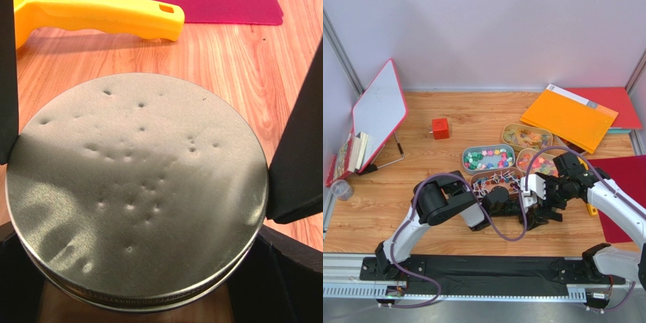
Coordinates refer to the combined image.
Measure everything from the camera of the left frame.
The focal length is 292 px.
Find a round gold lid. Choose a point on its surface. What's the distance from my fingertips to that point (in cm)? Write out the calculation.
Where the fingertips would meet: at (136, 201), depth: about 14.9 cm
Round gold lid: at (136, 134), depth: about 9.1 cm
Forward = object depth - fingertip depth = 9.1 - 14.9 = -5.8 cm
Right of the fingertips: about 0.0 cm
Down from the fingertips: about -2.8 cm
Straight-line distance = sqrt(forward^2 + right^2 + down^2) = sqrt((-5.8)^2 + 0.0^2 + (-2.8)^2) = 6.4 cm
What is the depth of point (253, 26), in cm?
24.5
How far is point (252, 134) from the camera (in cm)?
9.2
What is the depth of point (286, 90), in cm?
20.5
